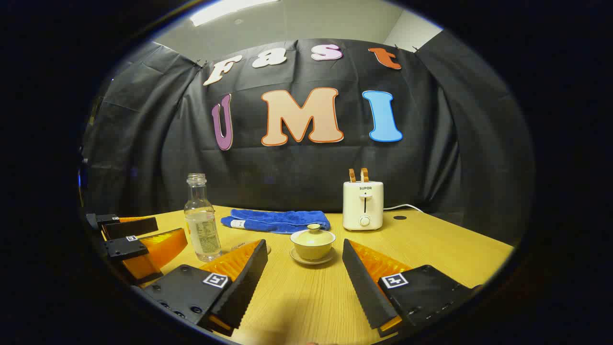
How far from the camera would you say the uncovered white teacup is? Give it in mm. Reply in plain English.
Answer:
The camera can't see the uncovered white teacup from here.
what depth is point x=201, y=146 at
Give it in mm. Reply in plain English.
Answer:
Point x=201, y=146 appears at a camera distance of 731 mm.
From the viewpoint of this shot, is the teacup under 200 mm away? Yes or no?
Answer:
no
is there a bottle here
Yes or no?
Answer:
yes
